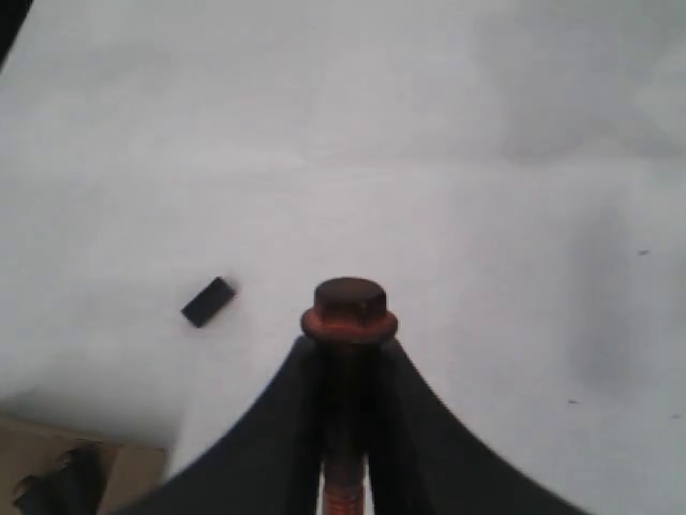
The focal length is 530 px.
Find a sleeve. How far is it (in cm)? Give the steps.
Position in the image: (209, 302)
Edges: (200, 290), (220, 310)
Size in the image = sqrt((220 - 200)**2 + (310 - 290)**2) = 28 px
True size ~ 1.7 cm
Distance = focal length * true size / size in the image = 530 * 1.7 / 28 = 32.2 cm
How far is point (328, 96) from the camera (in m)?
0.375
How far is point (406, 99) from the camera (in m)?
0.365
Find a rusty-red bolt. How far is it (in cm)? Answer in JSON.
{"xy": [348, 311], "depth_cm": 9.9}
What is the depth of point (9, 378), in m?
0.337
